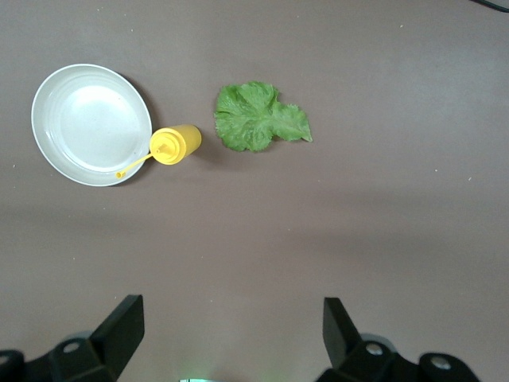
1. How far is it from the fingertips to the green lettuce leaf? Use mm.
394 mm
